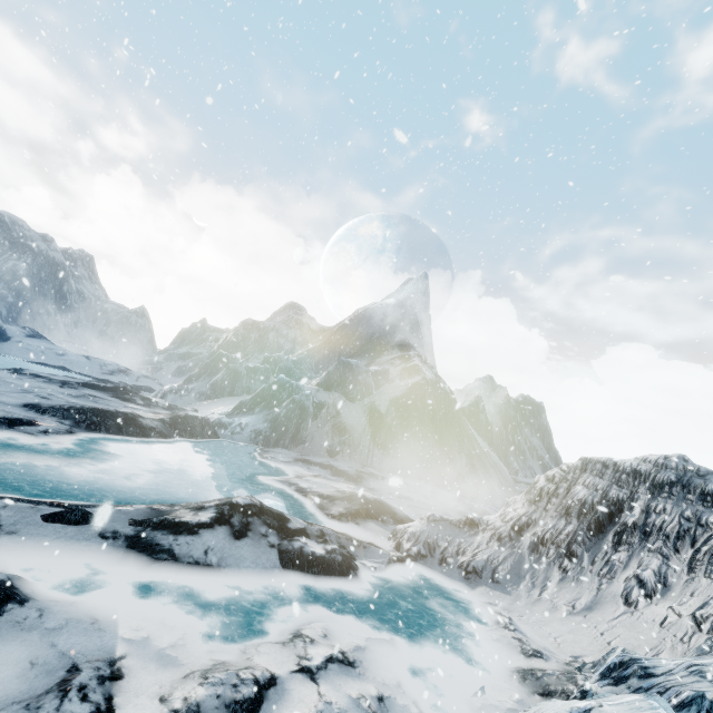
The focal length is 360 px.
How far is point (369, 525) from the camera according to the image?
43.4 feet

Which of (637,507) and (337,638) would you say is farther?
(637,507)

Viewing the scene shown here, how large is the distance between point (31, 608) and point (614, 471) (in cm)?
1458

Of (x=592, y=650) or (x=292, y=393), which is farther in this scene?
(x=292, y=393)

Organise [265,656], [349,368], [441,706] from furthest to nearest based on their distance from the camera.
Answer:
[349,368]
[441,706]
[265,656]

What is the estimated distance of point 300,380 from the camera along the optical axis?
49156mm

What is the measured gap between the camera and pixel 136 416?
19.4m

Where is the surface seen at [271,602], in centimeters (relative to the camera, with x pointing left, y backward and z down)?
(164, -688, 474)

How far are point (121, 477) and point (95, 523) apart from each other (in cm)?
541

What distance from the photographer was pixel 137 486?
11.5 meters

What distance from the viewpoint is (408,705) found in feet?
16.1

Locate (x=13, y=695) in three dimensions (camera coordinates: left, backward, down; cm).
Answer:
(336, -350, 333)

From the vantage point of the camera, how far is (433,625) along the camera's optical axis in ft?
25.7

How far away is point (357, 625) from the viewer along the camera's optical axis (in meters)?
6.71

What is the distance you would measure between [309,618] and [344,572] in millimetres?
2146

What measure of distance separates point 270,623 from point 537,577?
7.88 meters

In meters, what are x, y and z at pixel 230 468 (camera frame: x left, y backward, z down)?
(6.40, -18.03, 5.66)

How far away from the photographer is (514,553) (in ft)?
35.9

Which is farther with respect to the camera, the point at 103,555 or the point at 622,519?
the point at 622,519

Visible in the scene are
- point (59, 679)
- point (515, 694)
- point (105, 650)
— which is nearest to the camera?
point (59, 679)

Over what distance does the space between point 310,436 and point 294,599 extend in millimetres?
23906

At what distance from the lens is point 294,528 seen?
953cm

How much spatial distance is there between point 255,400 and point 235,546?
80.2 ft
